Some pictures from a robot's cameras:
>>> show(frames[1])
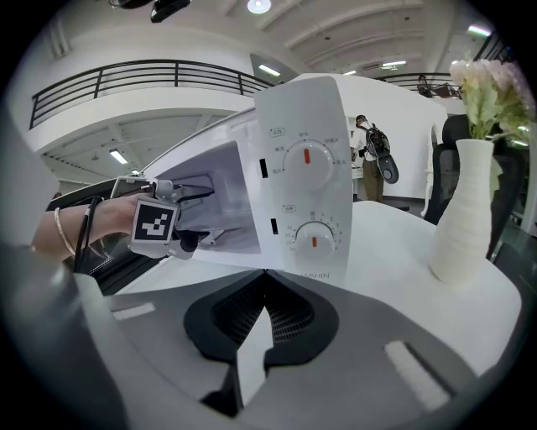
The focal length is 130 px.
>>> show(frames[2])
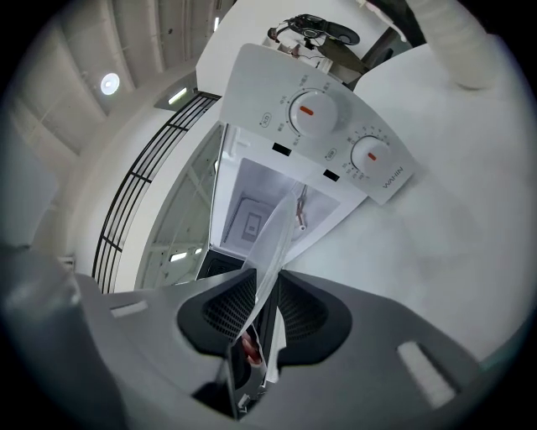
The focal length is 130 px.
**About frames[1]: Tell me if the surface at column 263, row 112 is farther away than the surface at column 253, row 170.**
nope

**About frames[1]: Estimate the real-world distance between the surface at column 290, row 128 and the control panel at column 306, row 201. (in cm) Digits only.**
6.7

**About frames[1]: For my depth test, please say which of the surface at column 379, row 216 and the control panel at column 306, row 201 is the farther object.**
surface at column 379, row 216

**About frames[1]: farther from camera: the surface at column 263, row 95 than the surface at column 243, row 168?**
nope

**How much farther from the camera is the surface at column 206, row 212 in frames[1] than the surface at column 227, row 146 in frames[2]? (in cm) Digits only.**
30.2

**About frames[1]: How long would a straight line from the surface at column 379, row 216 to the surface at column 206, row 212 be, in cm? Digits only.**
60.6

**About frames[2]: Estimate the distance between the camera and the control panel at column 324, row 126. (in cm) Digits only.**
8.7

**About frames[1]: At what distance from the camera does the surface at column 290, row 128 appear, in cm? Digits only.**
9.7

